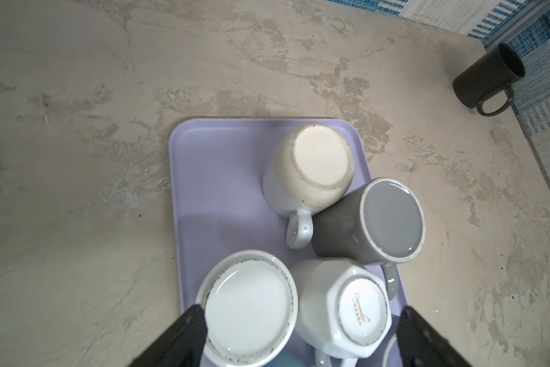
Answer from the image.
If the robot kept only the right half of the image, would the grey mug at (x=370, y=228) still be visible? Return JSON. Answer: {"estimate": "yes"}
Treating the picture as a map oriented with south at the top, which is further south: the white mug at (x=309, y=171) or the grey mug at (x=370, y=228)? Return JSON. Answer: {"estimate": "the white mug"}
